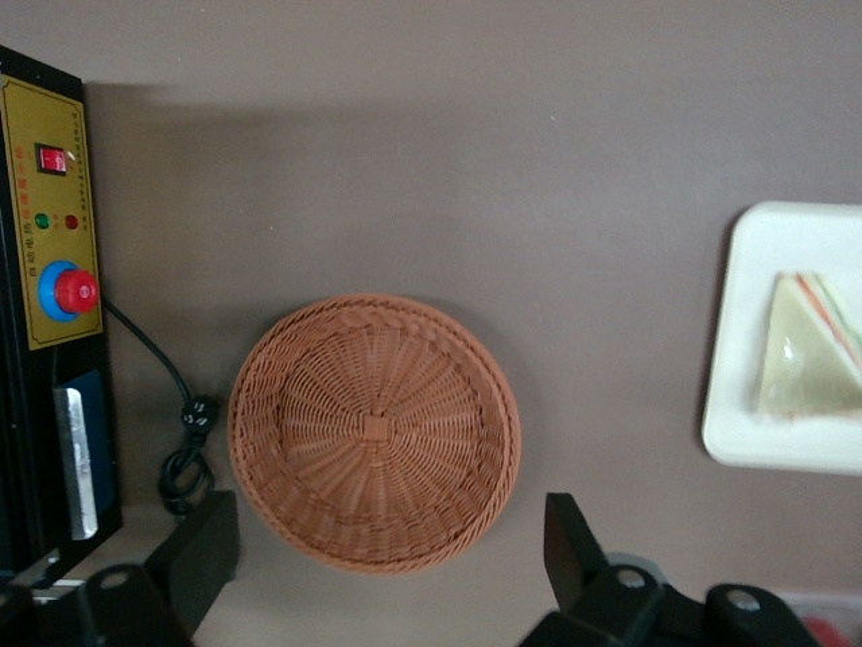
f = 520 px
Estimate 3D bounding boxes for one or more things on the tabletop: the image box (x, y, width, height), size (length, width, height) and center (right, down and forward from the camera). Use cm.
- brown wicker basket: [229, 294, 292, 279]; [28.3, 28.2, 5.7]; [-5.9, 11.2, 53.8] cm

